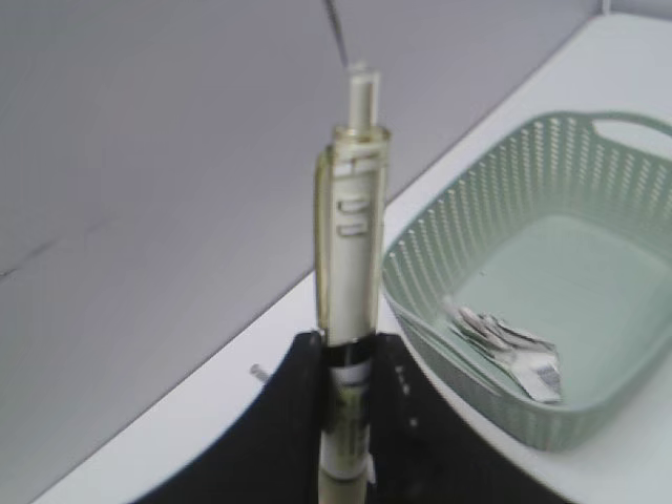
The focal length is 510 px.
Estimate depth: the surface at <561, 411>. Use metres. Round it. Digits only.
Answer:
0.24
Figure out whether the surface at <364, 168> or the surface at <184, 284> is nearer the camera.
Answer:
surface at <364, 168>
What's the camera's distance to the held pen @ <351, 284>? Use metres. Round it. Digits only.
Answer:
0.10
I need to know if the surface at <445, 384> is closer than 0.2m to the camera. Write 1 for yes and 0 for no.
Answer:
0
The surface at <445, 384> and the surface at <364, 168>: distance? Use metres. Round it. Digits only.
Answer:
0.28
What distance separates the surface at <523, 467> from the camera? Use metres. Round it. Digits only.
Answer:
0.31
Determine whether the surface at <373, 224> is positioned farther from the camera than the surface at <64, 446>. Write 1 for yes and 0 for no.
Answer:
0
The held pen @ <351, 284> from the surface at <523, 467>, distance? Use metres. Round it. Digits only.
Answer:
0.27
